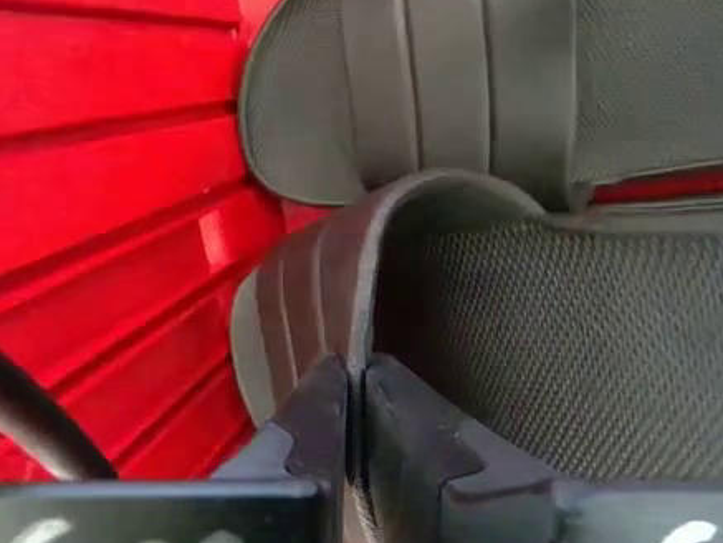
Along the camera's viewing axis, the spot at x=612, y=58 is 0.184 metres out.
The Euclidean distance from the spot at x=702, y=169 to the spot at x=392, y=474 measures 0.167 metres.
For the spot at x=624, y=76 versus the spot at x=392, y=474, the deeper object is the spot at x=624, y=76.
